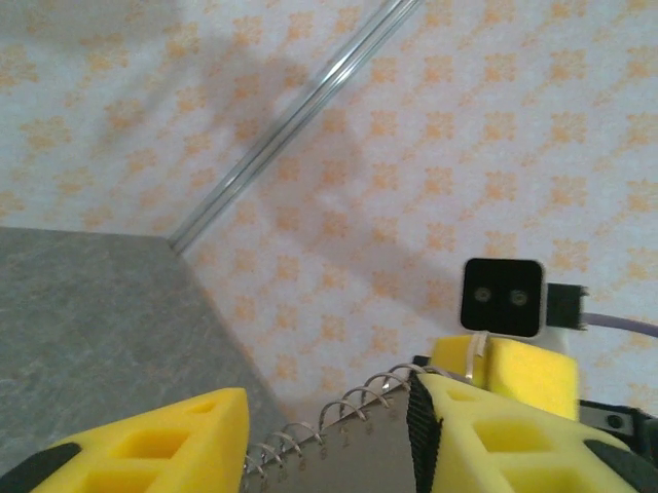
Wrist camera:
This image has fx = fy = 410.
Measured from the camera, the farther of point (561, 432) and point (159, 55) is point (159, 55).
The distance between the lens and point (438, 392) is 81 millimeters.
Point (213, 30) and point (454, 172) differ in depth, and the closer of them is point (213, 30).
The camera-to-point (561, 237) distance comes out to 601 millimeters.
